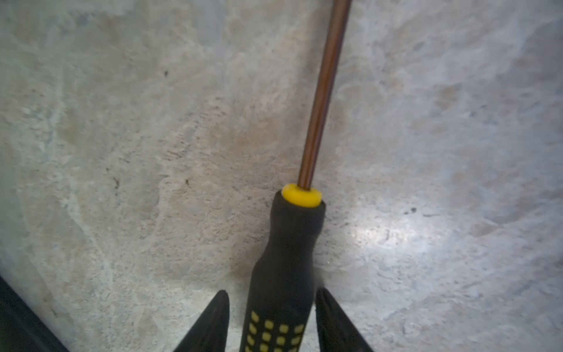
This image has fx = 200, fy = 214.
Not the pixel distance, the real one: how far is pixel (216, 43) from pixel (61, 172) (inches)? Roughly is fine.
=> About 4 in.
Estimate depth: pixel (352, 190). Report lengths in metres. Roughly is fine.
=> Approximately 0.07 m.
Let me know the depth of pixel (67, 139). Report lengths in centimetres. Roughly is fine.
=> 8 cm or so.
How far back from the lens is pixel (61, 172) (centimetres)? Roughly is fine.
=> Roughly 9 cm from the viewpoint.
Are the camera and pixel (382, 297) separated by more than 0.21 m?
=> no
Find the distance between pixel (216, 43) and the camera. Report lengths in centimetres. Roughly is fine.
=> 7 cm, roughly.
